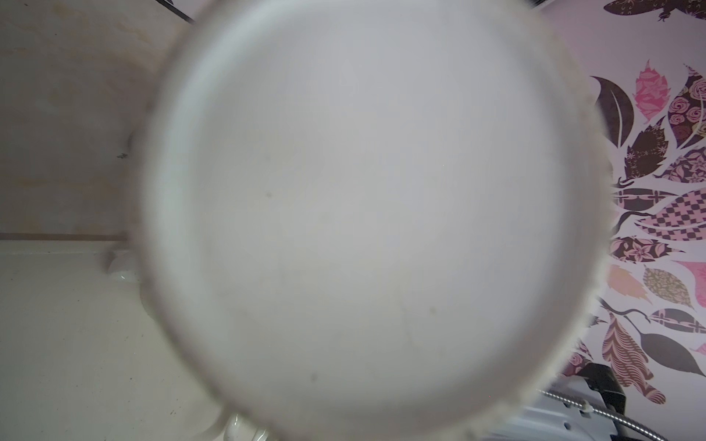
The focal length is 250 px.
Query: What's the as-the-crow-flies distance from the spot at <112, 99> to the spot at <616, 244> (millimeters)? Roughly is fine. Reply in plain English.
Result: Looks like 924 mm.
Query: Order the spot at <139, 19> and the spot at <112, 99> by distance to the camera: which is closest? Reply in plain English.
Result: I'd say the spot at <112, 99>.
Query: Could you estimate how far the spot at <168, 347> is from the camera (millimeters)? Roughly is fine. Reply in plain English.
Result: Roughly 288 mm from the viewpoint.
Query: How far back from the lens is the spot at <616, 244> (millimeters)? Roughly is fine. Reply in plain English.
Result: It's 529 mm away.
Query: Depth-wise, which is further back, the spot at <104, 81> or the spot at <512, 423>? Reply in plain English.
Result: The spot at <104, 81> is further.
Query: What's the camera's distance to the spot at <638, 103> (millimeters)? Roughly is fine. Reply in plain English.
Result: I'd estimate 530 mm.
